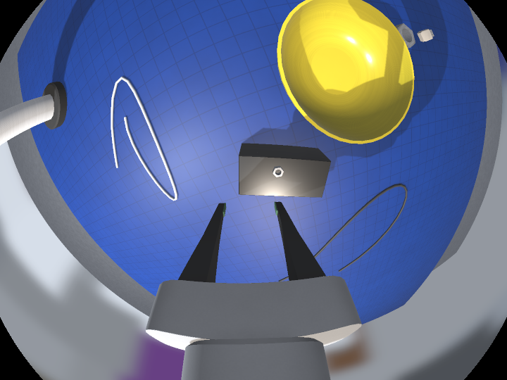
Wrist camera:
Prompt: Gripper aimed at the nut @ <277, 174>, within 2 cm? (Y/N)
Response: N.

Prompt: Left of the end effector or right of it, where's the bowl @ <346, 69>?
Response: Right.

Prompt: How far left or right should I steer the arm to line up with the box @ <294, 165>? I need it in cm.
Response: Right: 4.5 cm.

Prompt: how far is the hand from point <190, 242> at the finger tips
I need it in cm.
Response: ~17.8 cm.

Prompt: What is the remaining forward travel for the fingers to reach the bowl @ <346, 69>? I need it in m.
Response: ~0.041 m.

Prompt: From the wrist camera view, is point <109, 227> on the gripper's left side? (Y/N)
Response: Y.

